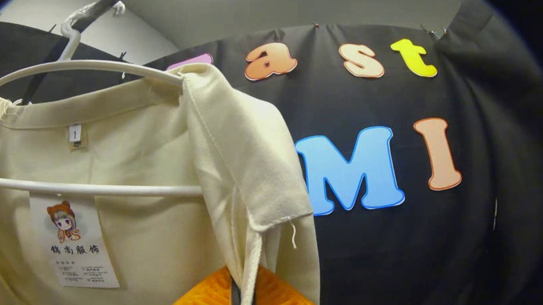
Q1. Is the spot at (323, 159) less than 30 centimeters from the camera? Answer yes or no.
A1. no

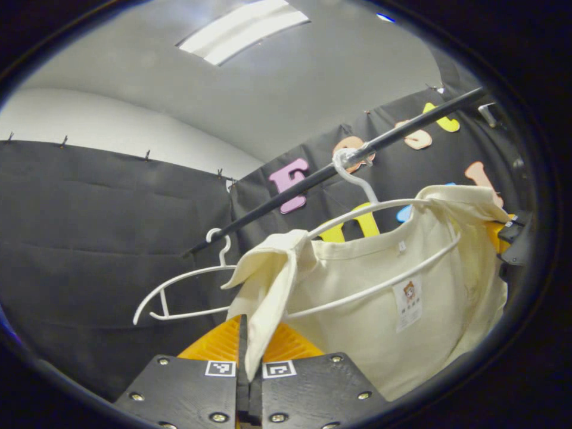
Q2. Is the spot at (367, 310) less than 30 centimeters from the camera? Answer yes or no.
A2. yes

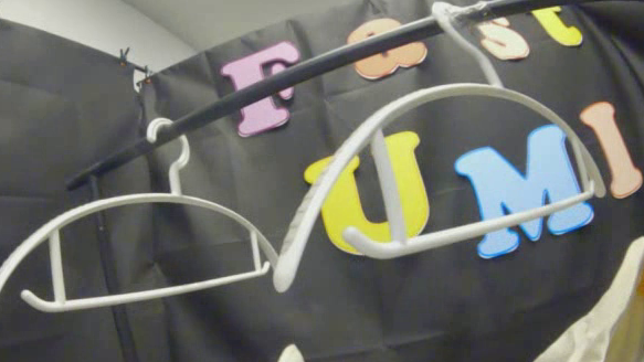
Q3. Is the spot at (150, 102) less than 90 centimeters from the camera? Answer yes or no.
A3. no

